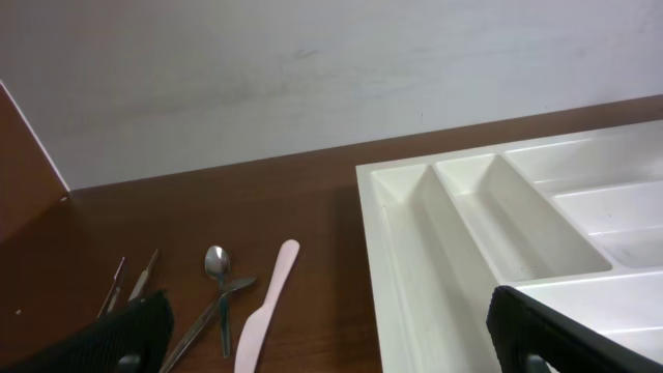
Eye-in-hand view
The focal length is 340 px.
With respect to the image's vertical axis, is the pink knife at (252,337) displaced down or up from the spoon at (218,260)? down
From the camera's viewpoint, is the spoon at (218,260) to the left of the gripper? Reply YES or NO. YES
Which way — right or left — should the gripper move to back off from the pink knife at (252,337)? right
